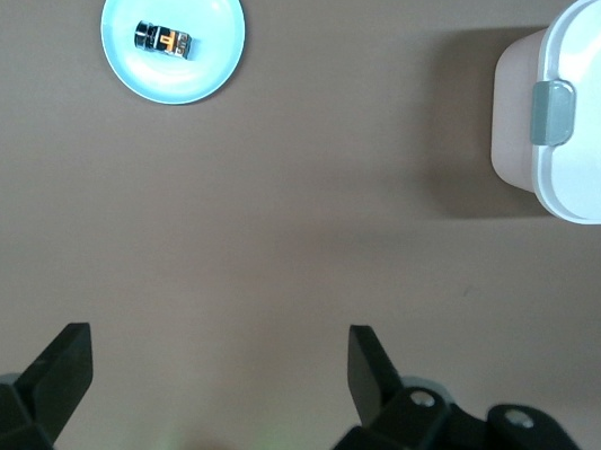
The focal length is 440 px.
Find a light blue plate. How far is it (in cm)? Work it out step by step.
Position in the image: (210, 60)
Edge pixels: (100, 29), (245, 29)
Size in the image = 245 − 100 = 145 px
Real size ≈ 18.7 cm
Distance from the camera = focal length × real size / size in the image = 440 × 18.7 / 145 = 56.7 cm
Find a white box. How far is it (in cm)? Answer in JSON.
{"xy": [564, 123], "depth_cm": 44.1}
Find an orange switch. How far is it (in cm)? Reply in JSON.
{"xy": [164, 38], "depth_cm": 54.5}
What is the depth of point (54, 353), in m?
0.127
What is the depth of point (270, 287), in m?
0.630
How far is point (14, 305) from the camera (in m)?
0.636
